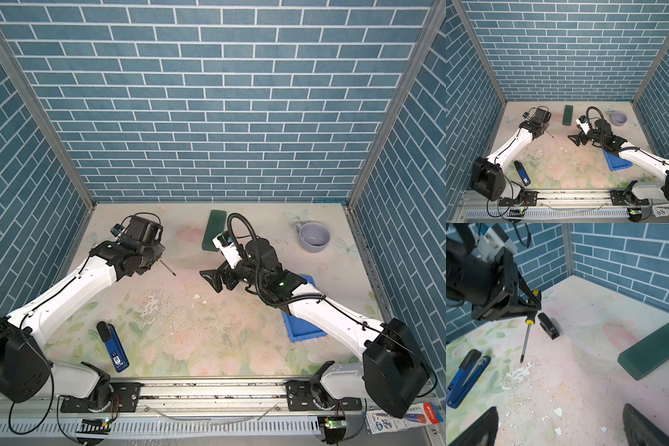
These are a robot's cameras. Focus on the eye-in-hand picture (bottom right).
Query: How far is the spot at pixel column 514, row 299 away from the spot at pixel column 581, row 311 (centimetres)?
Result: ~37.2 centimetres
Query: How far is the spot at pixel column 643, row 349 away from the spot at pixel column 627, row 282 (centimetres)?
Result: ~32.8 centimetres
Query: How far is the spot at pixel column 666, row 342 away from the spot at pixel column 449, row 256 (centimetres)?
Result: ~44.5 centimetres
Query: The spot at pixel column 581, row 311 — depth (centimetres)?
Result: I'd say 51.0 centimetres.
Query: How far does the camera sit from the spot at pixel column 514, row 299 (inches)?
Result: 6.9 inches from the camera.
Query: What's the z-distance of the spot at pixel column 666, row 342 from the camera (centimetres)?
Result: Approximately 32.3 centimetres.
